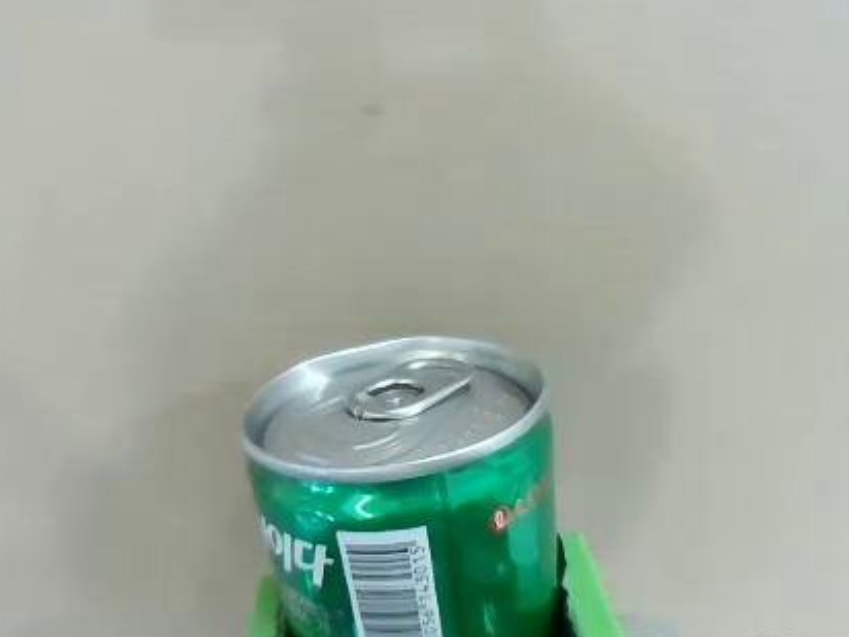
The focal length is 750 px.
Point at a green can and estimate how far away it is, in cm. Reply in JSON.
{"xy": [396, 452], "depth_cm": 10.9}
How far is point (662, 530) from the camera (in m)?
0.20
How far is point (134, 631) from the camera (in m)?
0.20
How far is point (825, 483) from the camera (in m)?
0.20
